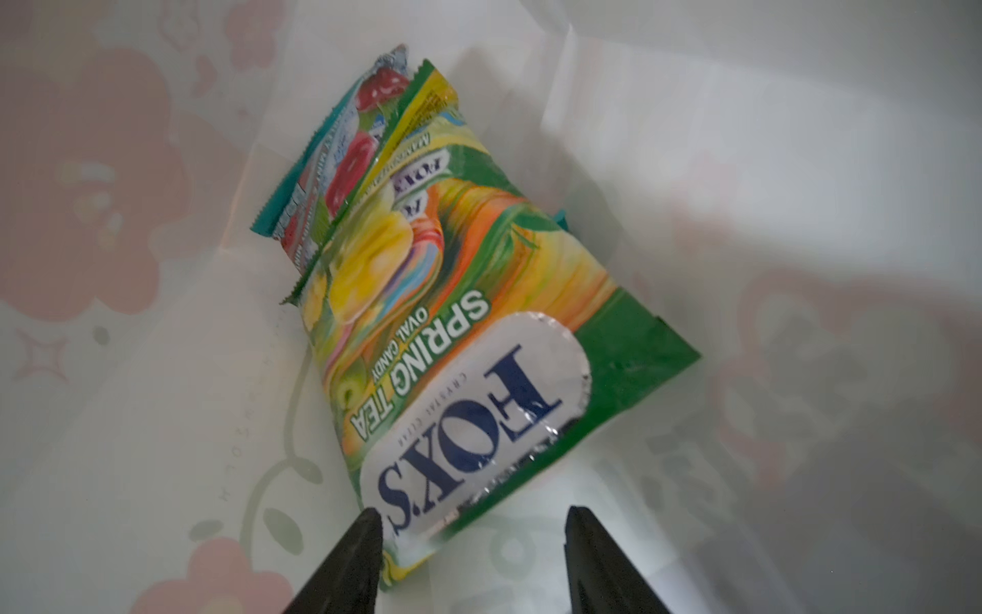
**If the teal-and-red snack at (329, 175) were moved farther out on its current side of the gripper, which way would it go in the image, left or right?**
Left

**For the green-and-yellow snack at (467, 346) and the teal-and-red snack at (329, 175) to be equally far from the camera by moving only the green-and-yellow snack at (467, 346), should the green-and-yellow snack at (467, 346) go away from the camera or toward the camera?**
Away from the camera

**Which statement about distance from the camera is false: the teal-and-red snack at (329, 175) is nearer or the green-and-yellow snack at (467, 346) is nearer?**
The teal-and-red snack is nearer

